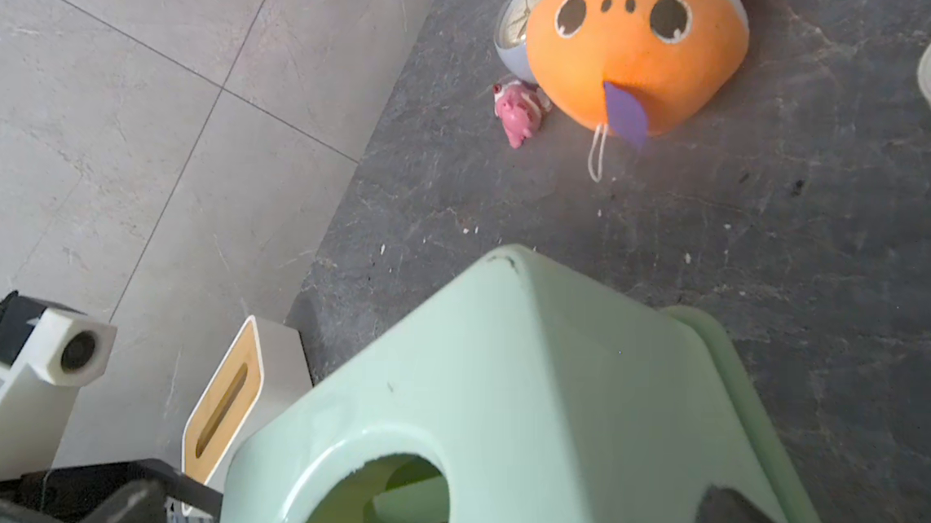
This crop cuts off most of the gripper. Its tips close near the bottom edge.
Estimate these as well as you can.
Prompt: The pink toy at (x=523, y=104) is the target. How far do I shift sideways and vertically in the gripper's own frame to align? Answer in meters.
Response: The gripper should go 0.065m right and 0.046m down.

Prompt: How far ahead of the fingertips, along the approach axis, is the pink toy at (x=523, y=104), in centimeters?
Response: About 36.6cm along the axis.

